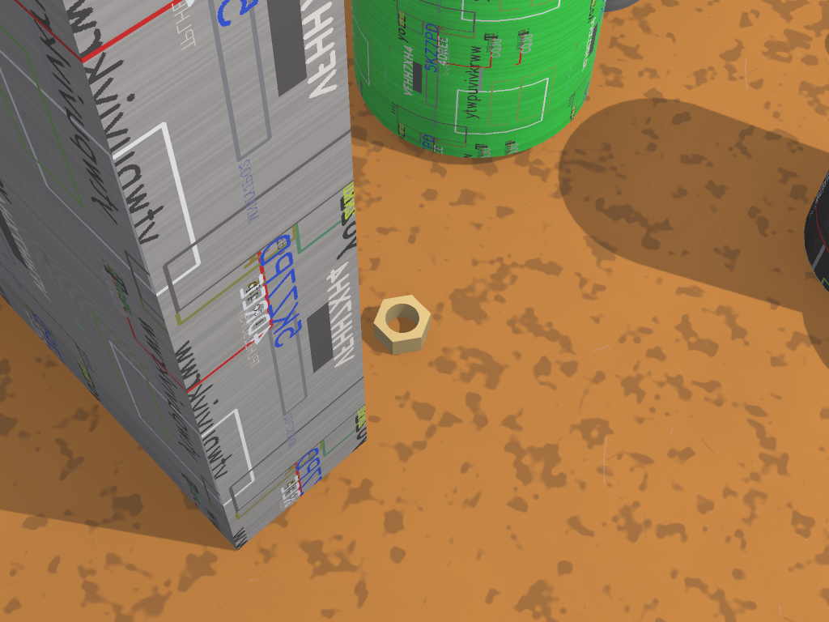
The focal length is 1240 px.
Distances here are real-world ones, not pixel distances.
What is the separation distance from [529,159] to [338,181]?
0.18 metres

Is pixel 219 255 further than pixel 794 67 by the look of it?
No

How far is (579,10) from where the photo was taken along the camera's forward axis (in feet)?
1.27

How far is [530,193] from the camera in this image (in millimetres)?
431

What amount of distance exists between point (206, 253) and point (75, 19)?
7.3 centimetres

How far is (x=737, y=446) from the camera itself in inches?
15.03

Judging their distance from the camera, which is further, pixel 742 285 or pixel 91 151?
pixel 742 285

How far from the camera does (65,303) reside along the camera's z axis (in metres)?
0.32

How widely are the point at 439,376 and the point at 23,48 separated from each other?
0.21m

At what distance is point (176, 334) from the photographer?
0.26 m

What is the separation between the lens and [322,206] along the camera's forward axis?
0.27m

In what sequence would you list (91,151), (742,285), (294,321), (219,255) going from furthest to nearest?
(742,285)
(294,321)
(219,255)
(91,151)

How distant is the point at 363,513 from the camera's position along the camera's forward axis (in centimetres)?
36.9

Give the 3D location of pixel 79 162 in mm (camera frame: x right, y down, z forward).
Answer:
(-60, -27, 223)

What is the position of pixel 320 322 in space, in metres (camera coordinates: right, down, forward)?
(-0.023, 0.003, 0.303)

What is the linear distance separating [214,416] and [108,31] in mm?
128

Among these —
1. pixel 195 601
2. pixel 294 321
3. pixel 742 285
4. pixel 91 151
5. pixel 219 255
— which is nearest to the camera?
pixel 91 151

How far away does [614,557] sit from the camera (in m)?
0.36

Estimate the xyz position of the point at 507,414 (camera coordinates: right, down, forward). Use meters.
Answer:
(0.029, 0.032, 0.387)

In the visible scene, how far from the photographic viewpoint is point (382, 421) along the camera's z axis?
0.39 meters

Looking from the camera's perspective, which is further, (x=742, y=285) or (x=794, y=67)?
(x=794, y=67)

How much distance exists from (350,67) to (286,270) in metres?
0.20
